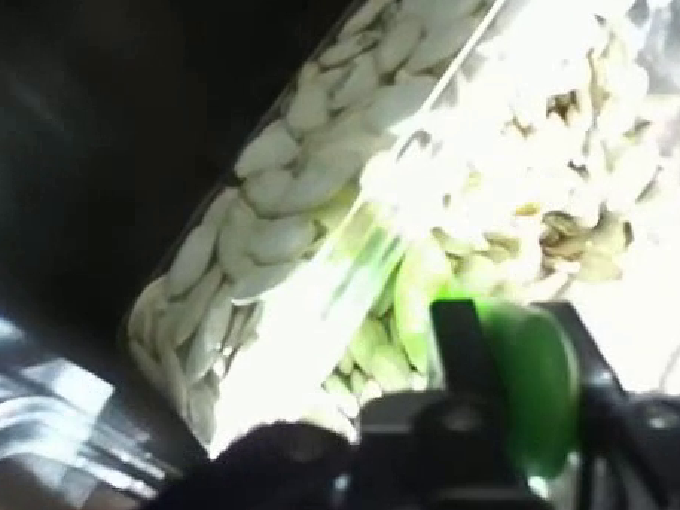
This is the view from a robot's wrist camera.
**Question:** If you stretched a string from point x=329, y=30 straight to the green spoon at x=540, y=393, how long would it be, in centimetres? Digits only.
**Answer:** 15.4

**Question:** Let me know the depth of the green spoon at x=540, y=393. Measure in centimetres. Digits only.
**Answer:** 14.3

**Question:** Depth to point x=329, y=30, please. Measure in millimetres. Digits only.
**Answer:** 275

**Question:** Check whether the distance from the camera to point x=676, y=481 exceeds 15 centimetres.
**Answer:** No

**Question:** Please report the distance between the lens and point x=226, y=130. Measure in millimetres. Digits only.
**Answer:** 261

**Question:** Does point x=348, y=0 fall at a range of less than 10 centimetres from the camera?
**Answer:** No

